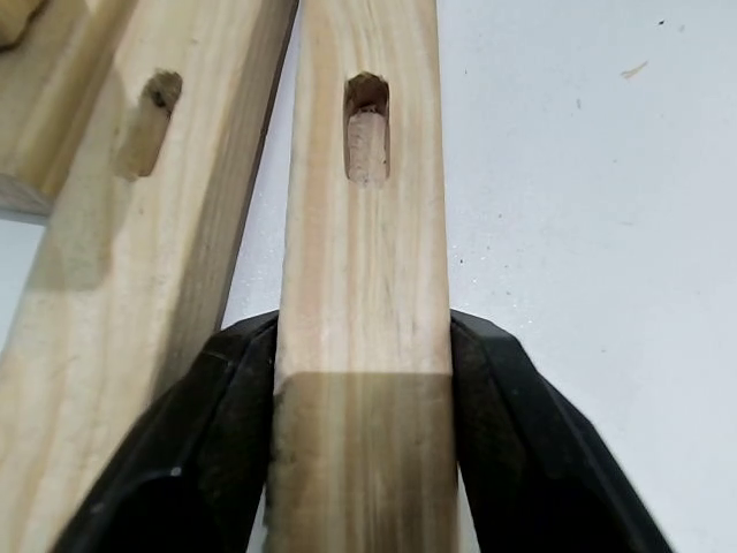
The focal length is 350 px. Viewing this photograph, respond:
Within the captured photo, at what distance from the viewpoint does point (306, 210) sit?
84mm

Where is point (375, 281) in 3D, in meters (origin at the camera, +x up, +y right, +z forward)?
(0.003, 0.002, 0.079)

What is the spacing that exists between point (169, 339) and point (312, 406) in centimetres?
3.5

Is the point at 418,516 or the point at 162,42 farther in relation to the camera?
the point at 162,42

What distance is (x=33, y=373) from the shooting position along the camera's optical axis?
72 millimetres

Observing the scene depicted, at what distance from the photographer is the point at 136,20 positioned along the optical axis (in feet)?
0.331

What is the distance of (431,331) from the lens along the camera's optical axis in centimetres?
7.6

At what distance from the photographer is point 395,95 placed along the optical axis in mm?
94

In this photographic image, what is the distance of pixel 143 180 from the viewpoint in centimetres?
8.5

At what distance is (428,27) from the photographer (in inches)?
3.98

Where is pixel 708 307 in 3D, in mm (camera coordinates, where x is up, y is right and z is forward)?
(-3, 95, 96)

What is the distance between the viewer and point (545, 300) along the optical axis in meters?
0.098

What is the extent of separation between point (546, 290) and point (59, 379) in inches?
4.68

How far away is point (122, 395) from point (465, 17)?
0.155m

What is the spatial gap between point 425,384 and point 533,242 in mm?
59

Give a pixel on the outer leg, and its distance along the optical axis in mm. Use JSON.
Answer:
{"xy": [359, 255], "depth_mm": 81}
